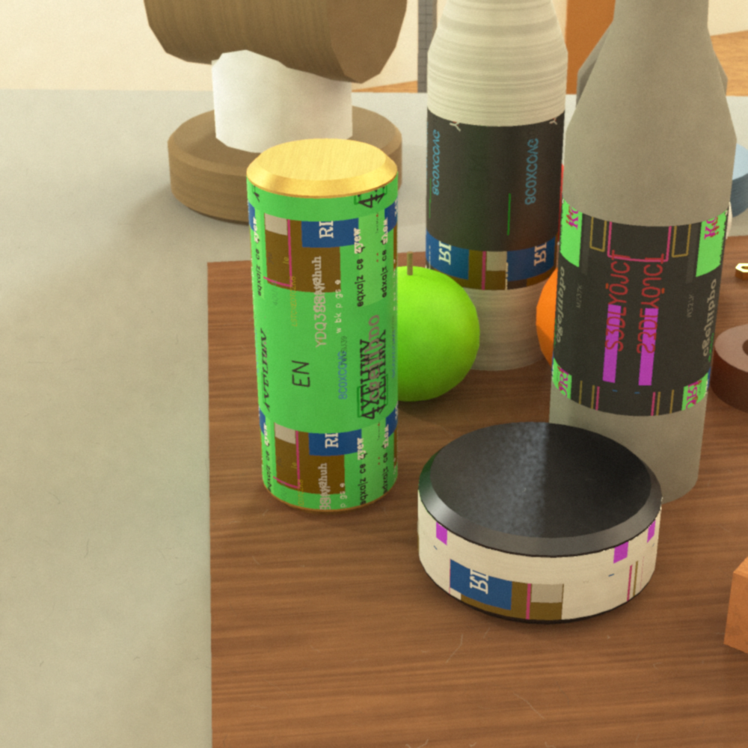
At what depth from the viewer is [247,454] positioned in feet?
1.879

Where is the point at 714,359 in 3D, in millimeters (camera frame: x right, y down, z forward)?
(150, -6, 613)

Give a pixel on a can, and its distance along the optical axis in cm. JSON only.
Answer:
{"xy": [538, 522], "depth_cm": 46.4}

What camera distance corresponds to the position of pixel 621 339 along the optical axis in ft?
1.653

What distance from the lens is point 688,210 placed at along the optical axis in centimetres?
48.1

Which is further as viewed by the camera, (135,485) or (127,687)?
(135,485)

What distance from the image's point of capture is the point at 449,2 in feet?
1.919

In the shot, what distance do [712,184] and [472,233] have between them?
147 millimetres

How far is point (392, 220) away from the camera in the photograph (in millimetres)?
490

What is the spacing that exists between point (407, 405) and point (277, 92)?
0.259 meters

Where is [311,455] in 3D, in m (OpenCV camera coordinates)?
(-0.023, 0.030, 0.516)

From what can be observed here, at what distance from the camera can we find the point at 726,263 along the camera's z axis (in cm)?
74.5

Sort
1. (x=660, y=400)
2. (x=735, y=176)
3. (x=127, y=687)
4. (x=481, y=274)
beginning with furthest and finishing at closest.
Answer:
(x=735, y=176), (x=481, y=274), (x=660, y=400), (x=127, y=687)

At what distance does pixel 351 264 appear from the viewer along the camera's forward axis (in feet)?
1.583

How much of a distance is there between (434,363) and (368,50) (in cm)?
27.6

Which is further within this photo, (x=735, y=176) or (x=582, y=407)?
(x=735, y=176)

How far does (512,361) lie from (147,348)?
0.172 metres

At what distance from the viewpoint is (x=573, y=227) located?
1.644 feet
